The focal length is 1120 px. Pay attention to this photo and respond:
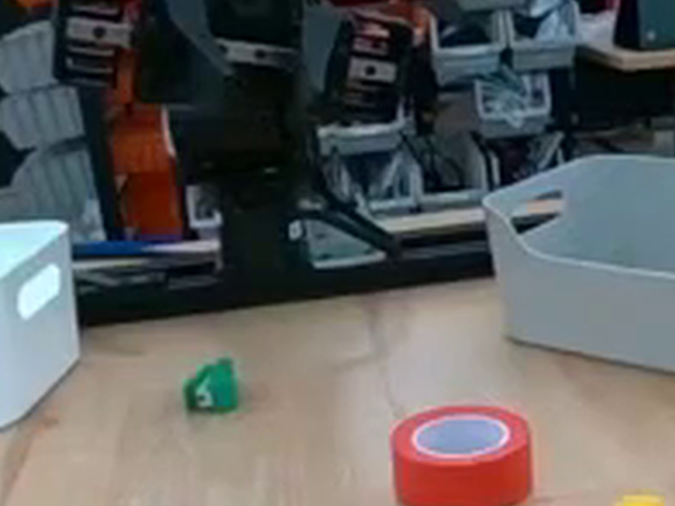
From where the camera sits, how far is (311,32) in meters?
0.59

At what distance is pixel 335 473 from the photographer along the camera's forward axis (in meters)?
0.51

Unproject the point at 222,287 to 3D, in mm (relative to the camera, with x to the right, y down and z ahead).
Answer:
(-76, 25, 763)

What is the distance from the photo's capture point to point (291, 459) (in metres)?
0.53

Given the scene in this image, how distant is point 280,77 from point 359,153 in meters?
1.89

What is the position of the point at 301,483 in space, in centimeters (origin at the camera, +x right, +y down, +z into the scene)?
(-1.6, 10.7, 50.9)

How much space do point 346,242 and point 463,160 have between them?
1.76m

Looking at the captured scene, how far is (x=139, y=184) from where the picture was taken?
287.4 cm

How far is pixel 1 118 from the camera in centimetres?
297.9

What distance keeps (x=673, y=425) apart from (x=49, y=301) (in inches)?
14.03

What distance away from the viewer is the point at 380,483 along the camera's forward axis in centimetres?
49.9

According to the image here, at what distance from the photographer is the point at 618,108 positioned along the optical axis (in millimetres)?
2719

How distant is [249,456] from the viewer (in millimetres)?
543

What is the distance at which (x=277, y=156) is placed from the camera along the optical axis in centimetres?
74.2

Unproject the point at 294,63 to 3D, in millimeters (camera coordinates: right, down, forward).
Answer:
(-21, -96, 596)

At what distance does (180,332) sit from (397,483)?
0.28 m
